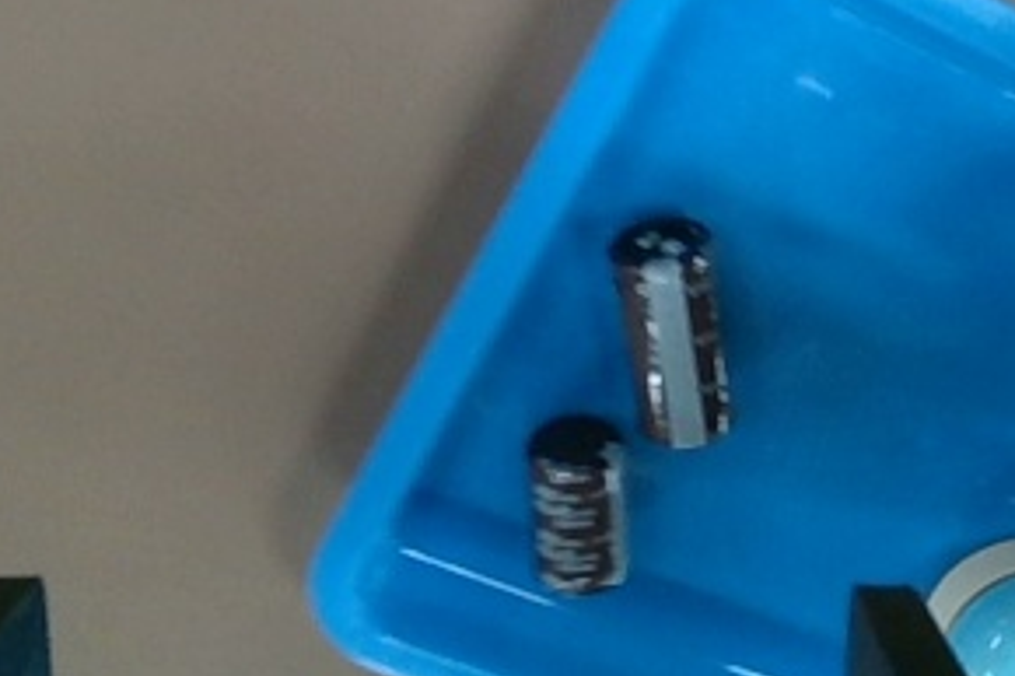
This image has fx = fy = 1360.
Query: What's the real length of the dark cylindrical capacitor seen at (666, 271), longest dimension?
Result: 6.4 cm
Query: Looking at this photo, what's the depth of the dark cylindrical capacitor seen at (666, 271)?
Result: 36.7 cm
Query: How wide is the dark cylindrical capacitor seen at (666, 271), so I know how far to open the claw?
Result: 2.4 cm
